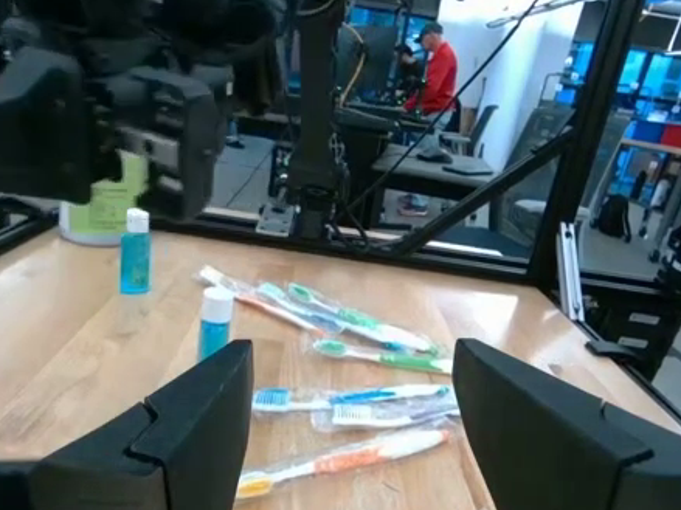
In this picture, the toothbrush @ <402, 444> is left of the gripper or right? right
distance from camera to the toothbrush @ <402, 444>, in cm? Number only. 36.9
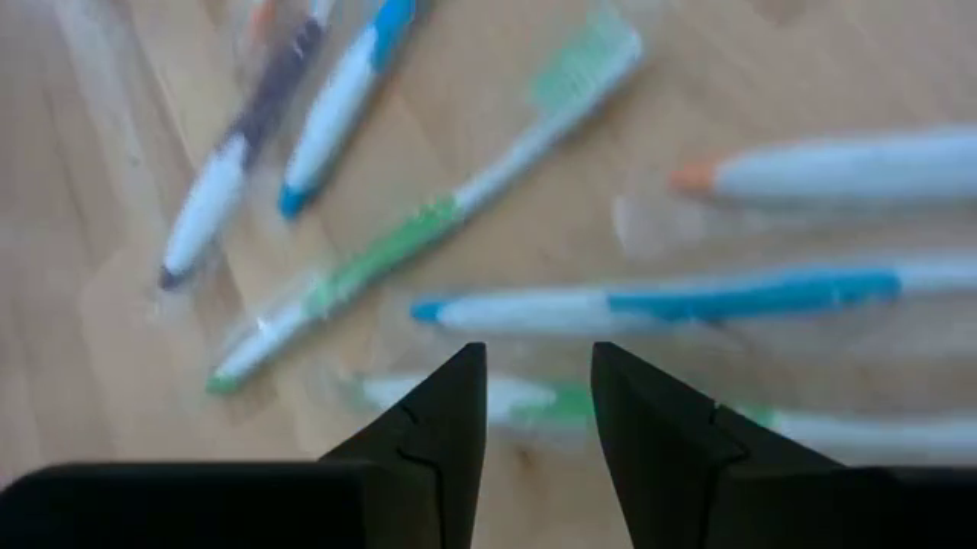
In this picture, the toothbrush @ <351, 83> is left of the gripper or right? left
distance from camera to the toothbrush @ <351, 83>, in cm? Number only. 17.2
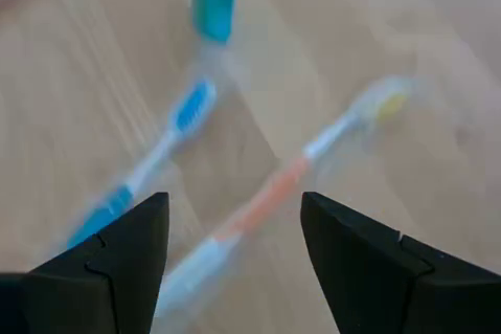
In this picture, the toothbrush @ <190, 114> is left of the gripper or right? left
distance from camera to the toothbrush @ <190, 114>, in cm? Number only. 17.9
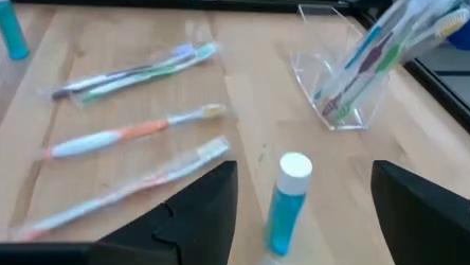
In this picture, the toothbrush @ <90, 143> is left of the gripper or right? left
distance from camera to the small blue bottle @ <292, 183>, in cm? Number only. 23.0
